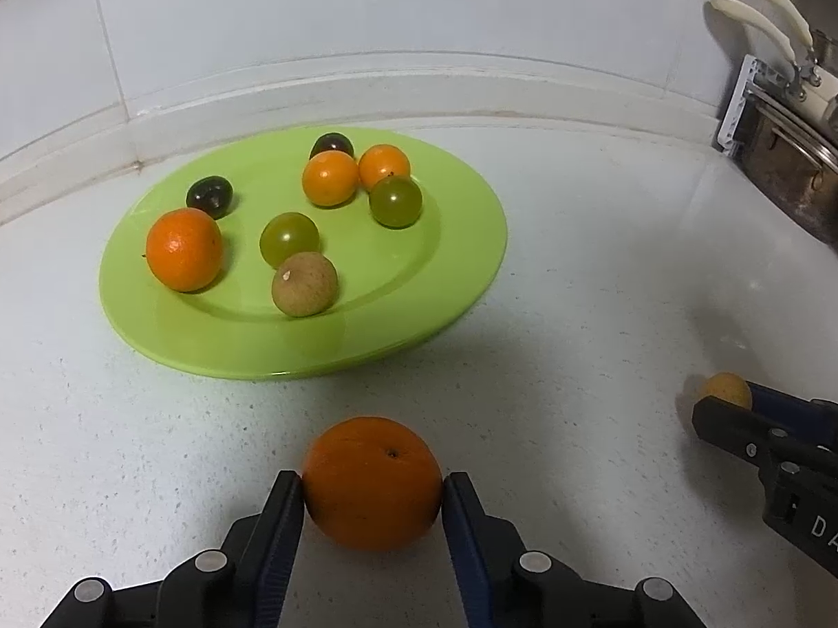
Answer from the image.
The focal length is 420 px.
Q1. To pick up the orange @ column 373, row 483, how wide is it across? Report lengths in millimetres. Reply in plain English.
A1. 37 millimeters or so.

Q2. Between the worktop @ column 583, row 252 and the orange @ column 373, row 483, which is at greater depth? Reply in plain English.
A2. the worktop

